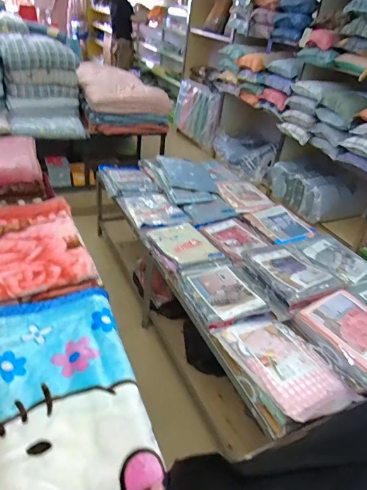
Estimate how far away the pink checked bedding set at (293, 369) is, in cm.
122.5
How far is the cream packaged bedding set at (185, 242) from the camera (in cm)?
168.7
